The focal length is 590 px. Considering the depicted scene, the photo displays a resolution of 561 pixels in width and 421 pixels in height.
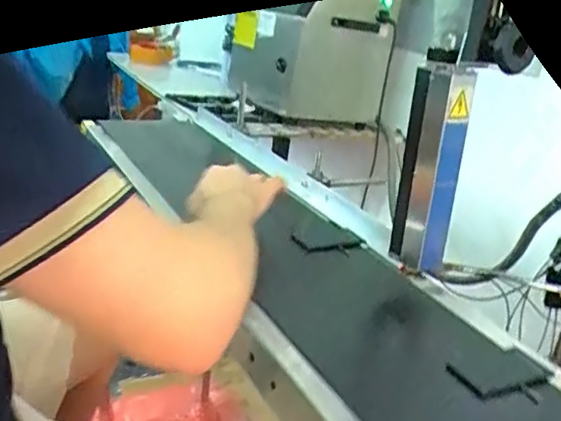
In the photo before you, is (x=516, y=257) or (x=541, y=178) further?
(x=541, y=178)

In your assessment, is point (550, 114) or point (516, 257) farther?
point (550, 114)

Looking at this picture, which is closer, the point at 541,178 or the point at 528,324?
the point at 528,324

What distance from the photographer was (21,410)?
23.93 inches

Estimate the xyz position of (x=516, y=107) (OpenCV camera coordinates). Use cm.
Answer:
(62.8, -27.5, 156.0)

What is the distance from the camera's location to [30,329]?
0.78 m

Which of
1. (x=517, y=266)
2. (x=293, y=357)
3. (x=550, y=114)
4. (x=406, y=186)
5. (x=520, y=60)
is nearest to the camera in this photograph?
(x=520, y=60)

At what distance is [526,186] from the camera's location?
1.71 metres

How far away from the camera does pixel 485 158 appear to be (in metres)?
1.62

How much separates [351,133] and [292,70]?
0.25m

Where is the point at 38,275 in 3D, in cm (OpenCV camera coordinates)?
(-13.4, 3.6, 32.4)

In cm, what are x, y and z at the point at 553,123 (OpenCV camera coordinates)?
(76.2, -24.2, 163.4)

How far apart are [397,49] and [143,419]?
119.2 centimetres

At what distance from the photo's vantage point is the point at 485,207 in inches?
66.97

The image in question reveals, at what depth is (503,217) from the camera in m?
1.74

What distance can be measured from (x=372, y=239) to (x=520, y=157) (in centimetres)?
88.6

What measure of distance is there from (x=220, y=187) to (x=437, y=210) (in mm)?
253

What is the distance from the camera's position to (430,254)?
65.6 centimetres

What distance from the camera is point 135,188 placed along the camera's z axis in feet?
1.23

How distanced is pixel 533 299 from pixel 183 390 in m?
0.99

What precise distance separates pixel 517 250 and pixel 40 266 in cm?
106.0

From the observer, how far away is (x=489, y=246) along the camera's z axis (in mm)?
1774

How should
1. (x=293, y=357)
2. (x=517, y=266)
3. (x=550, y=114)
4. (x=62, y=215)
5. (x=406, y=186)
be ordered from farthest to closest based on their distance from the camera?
(x=550, y=114) > (x=517, y=266) > (x=293, y=357) > (x=406, y=186) > (x=62, y=215)
